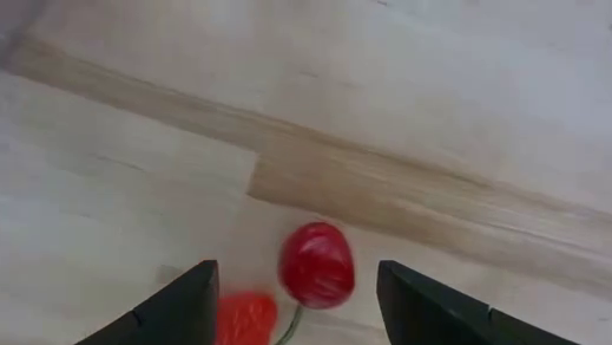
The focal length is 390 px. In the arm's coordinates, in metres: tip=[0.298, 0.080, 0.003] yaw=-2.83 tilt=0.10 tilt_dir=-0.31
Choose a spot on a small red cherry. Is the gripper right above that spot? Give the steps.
Small red cherry: pixel (317, 262)
Spot straight below the gripper: (310, 278)
Gap right in the image ≈ 0.002 m
Gap up in the image ≈ 0.005 m
Image right, in the arm's axes = (cos(yaw), sin(yaw)) = (cos(-2.83), sin(-2.83)) = (-0.952, -0.307)
Image up, in the arm's axes = (-sin(yaw), cos(yaw)) = (0.307, -0.952)
Move = gap right · image right + gap up · image up = 0.002 · (-0.952, -0.307) + 0.005 · (0.307, -0.952) = (0.000, -0.005) m
Goal = tip + move = (0.298, 0.080) + (0.000, -0.005) = (0.298, 0.075) m
Distance to move = √(0.000² + (-0.005)²) = 0.005 m
Lined up (within 0.02 m)? 0.005 < 0.02, so yes
